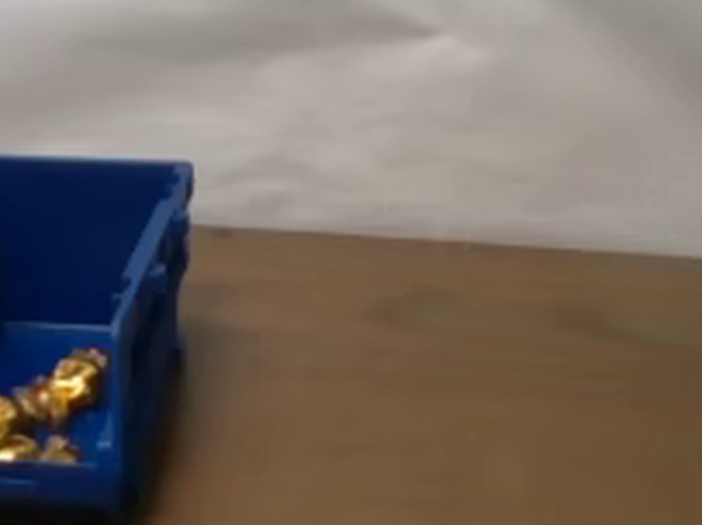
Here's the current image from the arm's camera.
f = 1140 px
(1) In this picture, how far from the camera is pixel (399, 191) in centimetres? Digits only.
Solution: 60.4
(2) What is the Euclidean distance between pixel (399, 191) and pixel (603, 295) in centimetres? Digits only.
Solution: 11.7
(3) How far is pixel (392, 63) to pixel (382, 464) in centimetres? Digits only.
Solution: 23.1
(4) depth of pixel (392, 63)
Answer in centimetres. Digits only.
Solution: 57.7
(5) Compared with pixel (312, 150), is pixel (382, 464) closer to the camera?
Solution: yes
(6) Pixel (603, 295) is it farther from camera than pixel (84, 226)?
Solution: yes
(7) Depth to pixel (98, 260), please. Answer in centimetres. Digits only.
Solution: 49.6
